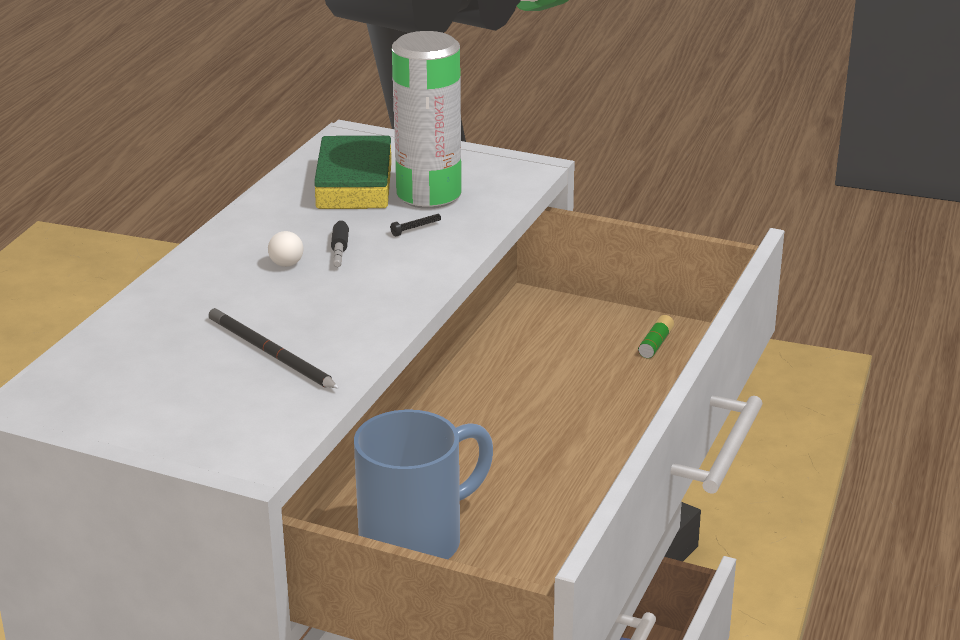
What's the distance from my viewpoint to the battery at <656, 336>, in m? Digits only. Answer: 1.38
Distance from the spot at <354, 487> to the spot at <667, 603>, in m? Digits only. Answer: 0.47
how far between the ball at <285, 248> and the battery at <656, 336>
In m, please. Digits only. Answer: 0.32
